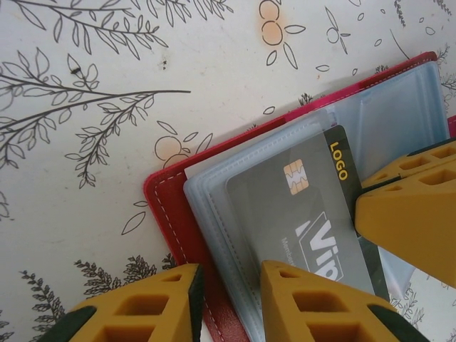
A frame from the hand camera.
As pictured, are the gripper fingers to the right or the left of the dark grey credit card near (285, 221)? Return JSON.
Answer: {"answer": "left"}
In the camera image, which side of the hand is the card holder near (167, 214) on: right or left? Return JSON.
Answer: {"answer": "left"}
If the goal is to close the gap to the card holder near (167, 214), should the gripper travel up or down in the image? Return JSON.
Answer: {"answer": "up"}
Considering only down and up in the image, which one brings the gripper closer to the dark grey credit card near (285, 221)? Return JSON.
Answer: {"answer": "up"}
